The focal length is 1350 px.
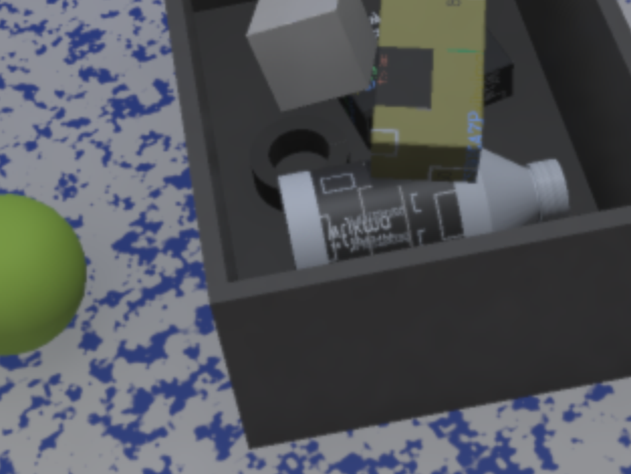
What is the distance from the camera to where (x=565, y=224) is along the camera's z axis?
534 millimetres

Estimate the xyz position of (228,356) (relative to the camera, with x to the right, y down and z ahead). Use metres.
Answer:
(-0.036, 0.049, 0.558)

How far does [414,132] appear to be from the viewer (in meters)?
0.593

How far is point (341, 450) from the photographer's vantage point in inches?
24.33

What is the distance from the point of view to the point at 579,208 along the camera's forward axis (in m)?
0.684

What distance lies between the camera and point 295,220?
618mm

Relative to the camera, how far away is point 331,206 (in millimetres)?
619

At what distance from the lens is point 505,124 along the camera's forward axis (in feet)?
2.366

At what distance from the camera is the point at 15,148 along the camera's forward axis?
2.452ft

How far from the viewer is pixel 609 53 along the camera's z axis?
0.603 m
